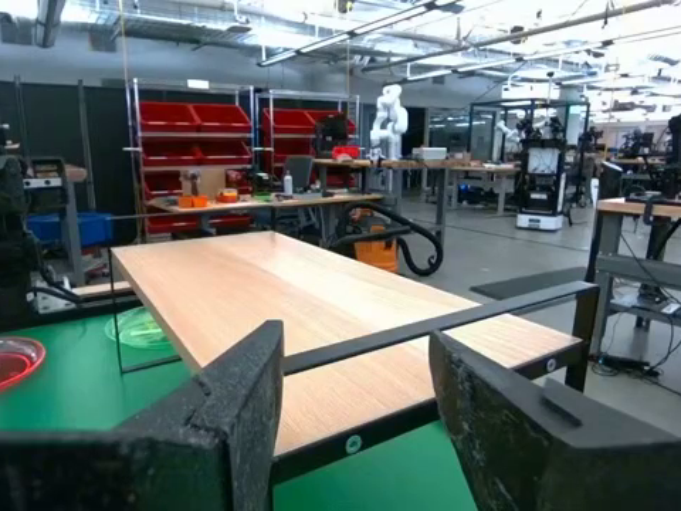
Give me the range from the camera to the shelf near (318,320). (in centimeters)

I'd estimate 28.7 cm.

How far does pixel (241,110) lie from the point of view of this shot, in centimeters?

437.1 cm or so.

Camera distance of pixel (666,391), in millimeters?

Roughly 2127 mm from the viewpoint.

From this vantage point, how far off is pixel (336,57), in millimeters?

The depth is 5364 mm.

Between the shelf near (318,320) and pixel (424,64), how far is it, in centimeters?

Just about 565.3 cm.

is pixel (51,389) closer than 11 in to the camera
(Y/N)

N

